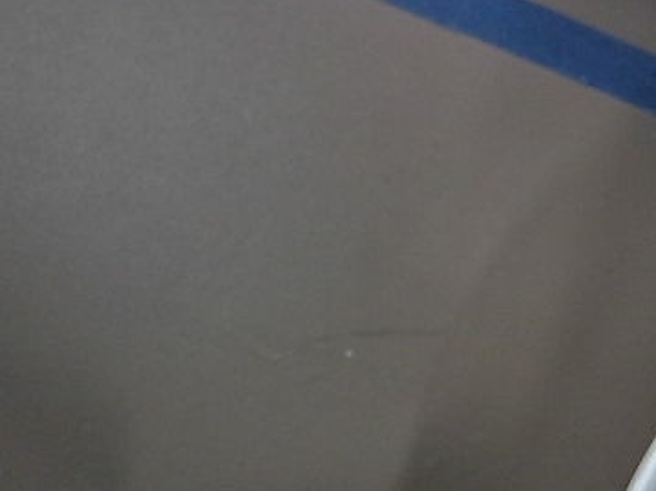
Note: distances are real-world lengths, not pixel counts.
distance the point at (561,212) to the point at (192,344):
7.3 centimetres
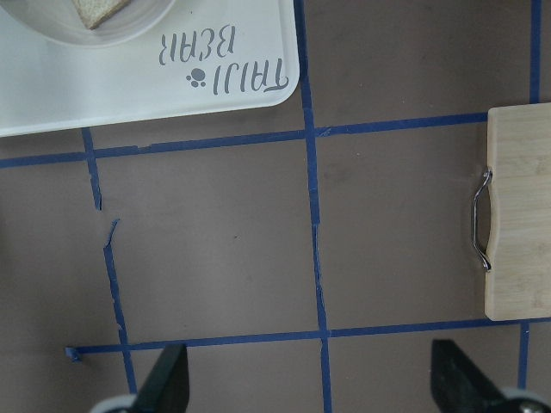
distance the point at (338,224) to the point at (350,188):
4.3 centimetres
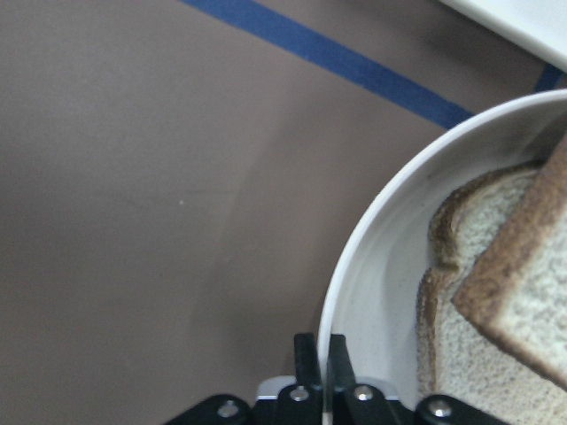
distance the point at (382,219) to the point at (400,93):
4.8 centimetres
